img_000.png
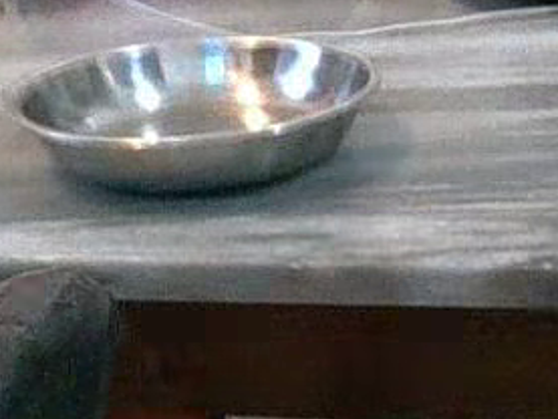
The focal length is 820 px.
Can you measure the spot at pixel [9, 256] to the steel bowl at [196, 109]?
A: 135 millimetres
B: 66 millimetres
A
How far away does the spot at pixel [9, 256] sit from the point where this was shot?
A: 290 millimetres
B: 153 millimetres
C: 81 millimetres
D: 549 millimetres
A
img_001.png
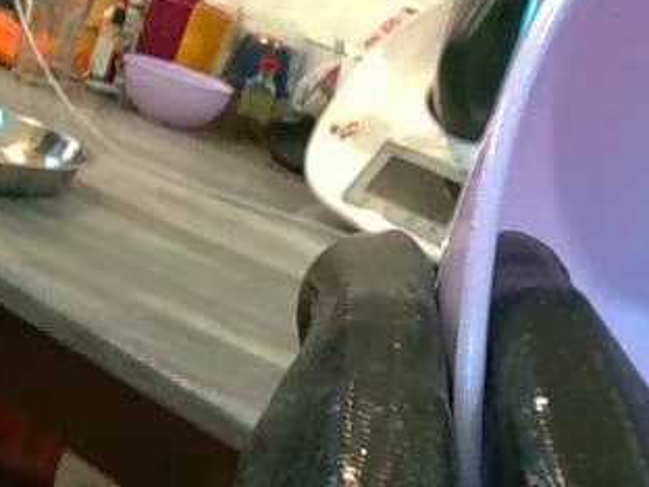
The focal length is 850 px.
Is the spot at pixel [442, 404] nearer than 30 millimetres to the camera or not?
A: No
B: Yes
A
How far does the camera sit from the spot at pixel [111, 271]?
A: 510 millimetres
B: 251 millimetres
A
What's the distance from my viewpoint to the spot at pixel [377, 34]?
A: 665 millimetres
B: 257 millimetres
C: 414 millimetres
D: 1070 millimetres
D
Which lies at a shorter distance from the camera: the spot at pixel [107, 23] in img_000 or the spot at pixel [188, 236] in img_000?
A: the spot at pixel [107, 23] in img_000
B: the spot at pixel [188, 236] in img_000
B
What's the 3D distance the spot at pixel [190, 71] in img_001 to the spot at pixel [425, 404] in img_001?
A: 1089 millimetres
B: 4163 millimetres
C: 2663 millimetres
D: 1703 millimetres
A
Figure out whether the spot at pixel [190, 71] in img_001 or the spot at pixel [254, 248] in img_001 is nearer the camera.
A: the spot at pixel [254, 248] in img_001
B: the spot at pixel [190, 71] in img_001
A
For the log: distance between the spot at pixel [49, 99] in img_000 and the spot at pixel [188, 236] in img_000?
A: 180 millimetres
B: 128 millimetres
B
